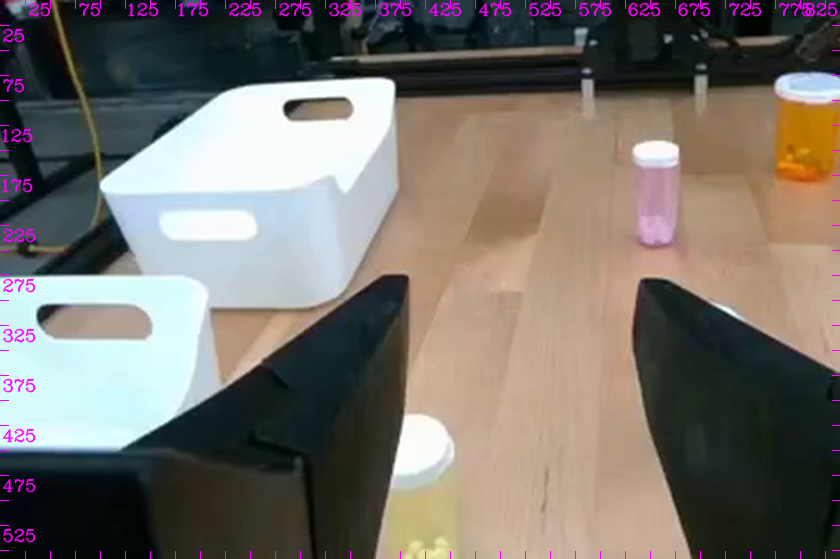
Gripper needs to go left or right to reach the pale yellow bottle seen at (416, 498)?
Left, as far as I can tell.
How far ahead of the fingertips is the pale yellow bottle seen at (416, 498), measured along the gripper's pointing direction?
The pale yellow bottle seen at (416, 498) is 9.6 centimetres ahead.
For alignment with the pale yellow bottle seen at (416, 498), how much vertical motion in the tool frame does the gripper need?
Moving 12.5 centimetres down aligns it.
